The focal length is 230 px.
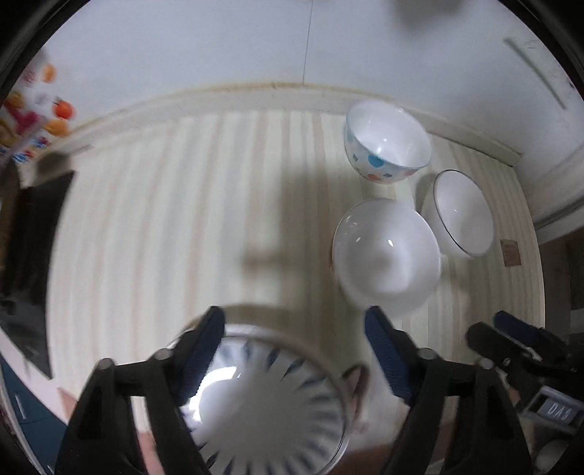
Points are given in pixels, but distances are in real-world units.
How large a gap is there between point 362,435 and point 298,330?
6.08 inches

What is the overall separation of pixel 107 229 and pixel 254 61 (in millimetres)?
305

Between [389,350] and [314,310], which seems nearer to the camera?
[389,350]

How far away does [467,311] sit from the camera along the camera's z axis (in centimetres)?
23.4

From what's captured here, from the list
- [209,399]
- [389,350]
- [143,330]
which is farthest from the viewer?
[143,330]

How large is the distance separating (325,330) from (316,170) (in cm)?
19.1

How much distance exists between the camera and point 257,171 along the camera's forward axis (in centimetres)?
26.8

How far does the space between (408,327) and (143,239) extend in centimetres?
33.2

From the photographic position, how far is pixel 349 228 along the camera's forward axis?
0.786 feet

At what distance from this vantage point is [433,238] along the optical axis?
0.22 metres

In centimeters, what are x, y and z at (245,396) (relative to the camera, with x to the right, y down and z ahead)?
(-5.0, 14.7, 18.3)

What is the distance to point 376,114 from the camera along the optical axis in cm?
25.9

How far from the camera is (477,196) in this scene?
9.09 inches

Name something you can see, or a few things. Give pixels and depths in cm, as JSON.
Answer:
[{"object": "striped mat", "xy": [183, 219], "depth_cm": 24.2}, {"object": "blue-striped bowl", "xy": [270, 406], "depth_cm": 18.1}, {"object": "dark-rimmed white bowl", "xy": [462, 214], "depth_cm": 27.2}, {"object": "plain white bowl", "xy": [387, 256], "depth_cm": 24.8}, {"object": "spotted bowl", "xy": [387, 146], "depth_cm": 29.8}]

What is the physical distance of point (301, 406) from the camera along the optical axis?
17.9cm

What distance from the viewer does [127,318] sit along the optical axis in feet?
0.66

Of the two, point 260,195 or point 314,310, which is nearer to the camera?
point 314,310

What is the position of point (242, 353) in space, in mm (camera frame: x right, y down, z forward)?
(-51, 100, 191)
